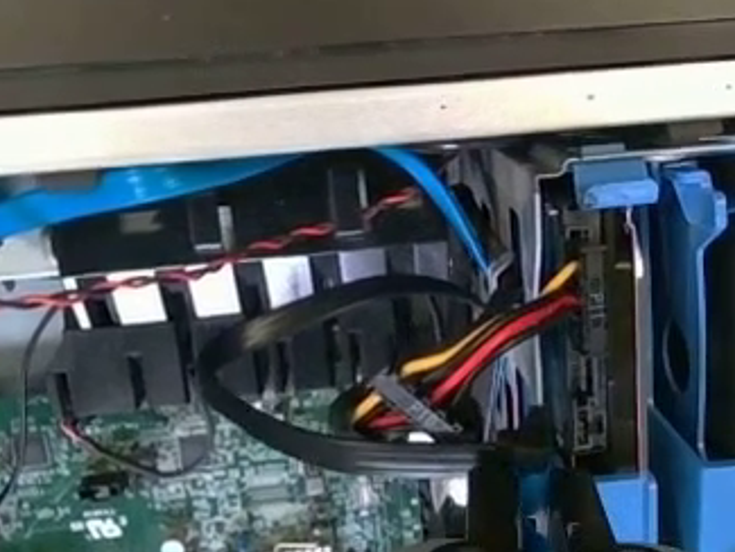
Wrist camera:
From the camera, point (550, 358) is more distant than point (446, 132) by 4.2 cm.
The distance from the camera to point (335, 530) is 36.0 cm.
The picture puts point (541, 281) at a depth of 20.0 cm.
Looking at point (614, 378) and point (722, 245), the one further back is point (722, 245).
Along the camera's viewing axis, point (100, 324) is 25.8 cm out.
